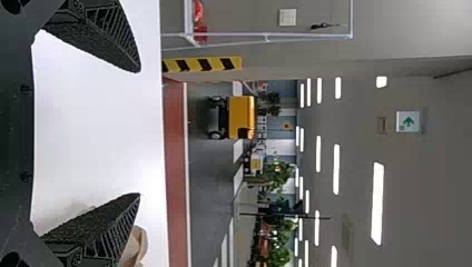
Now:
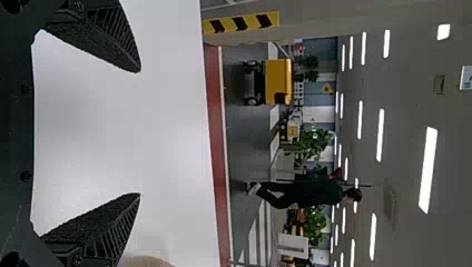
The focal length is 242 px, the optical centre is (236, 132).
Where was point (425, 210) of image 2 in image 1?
[377, 242]
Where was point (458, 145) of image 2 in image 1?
[399, 180]
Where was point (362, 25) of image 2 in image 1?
[316, 72]
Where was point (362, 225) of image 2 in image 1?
[323, 257]
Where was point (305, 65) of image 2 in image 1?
[268, 100]
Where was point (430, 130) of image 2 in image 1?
[377, 166]
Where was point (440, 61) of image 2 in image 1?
[381, 105]
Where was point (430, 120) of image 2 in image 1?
[376, 156]
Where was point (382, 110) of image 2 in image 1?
[337, 146]
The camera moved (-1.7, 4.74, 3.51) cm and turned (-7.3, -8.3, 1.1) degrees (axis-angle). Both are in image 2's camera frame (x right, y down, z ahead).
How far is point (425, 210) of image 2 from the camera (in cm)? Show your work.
In image 1: (377, 242)
Lens distortion: small
Corrected for the turn = (377, 242) rotated by (7.3, 8.3, -1.1) degrees = (422, 212)
Shift in x = 422 - 425 = -3 px, too small to triangulate
Depth: about 345.5 cm
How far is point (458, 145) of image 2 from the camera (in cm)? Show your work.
In image 1: (399, 180)
Lens distortion: small
Corrected for the turn = (399, 180) rotated by (7.3, 8.3, -1.1) degrees = (453, 149)
Shift in x = 453 - 458 = -5 px, too small to triangulate
Depth: about 277.9 cm
